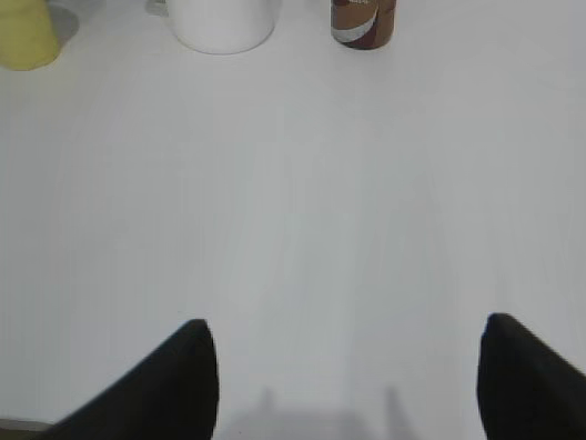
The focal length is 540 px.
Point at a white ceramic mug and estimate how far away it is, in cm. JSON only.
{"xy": [222, 25], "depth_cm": 43.4}
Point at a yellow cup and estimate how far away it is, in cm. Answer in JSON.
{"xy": [24, 33], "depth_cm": 40.9}
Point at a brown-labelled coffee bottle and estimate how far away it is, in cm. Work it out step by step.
Pixel: (362, 21)
Opposite edges: (331, 25), (394, 25)
Apparent size = 394 − 331 = 63 px
Physical size ≈ 5.3 cm
Depth = focal length × physical size ÷ apparent size = 540 × 5.3 ÷ 63 = 45.4 cm
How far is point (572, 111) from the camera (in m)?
0.422
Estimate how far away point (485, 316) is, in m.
0.319
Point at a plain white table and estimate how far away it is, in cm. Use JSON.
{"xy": [366, 210], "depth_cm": 36.2}
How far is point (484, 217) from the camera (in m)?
0.361
